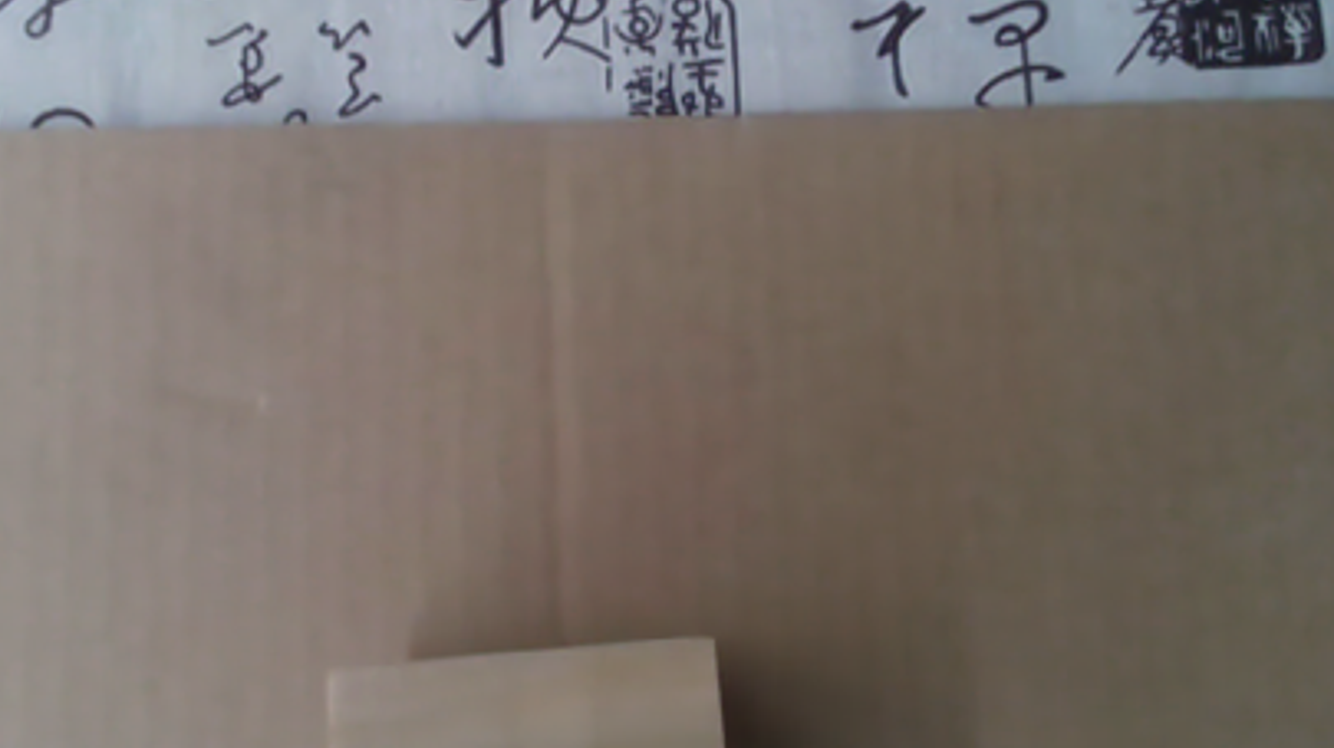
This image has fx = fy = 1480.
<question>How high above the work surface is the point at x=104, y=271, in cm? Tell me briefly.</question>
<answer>The point at x=104, y=271 is 0 cm above the work surface.</answer>
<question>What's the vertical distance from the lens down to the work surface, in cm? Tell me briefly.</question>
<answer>The lens's height over the work surface is 30 cm.</answer>
